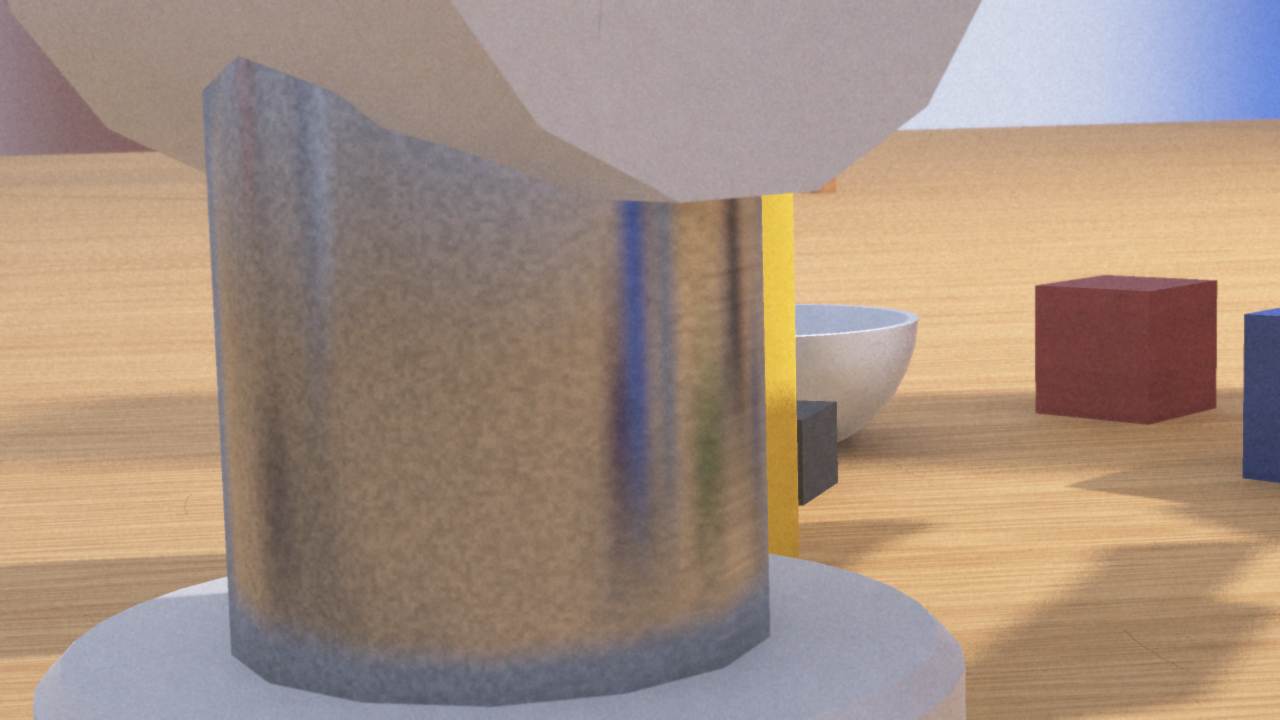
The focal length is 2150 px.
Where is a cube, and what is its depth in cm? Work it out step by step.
Pixel: (1126, 348)
Edges: (1035, 349), (1216, 349)
Apparent size = 1216 - 1035 = 181 px
Real size: about 6.2 cm
Depth = focal length * real size / apparent size = 2150 * 6.2 / 181 = 73.6 cm
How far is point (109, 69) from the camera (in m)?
0.32
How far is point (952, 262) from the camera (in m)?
1.36
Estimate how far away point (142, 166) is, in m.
3.76
